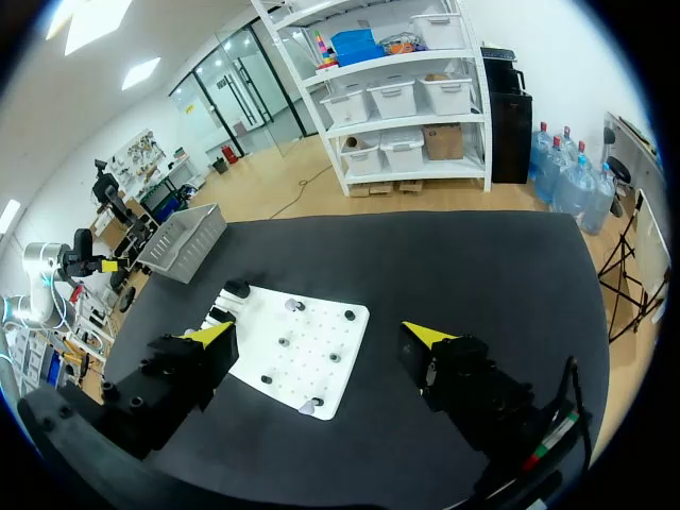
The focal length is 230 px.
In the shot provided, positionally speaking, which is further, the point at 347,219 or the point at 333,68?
the point at 333,68

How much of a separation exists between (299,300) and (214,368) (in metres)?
0.27

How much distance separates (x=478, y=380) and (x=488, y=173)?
167.4 centimetres

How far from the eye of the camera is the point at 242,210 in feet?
7.93

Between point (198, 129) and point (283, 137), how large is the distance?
204.8 centimetres

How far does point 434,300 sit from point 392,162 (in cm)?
143.1

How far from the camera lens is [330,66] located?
1074 millimetres

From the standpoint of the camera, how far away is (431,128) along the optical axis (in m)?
1.28

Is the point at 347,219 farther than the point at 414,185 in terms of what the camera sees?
No

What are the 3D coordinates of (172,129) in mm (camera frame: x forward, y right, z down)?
(3249, -3080, -2387)

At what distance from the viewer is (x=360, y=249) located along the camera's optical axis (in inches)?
14.58

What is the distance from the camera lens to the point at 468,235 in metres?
0.30

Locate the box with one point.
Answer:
[186, 239]

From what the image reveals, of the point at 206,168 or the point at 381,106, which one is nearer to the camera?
the point at 381,106

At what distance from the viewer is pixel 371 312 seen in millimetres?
286

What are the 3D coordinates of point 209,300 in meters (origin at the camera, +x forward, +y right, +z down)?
(0.426, -0.249, 0.111)

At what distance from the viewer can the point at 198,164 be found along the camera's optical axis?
3.96 meters

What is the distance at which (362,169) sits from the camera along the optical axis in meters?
1.65

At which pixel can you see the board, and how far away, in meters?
[267,372], 0.271 meters
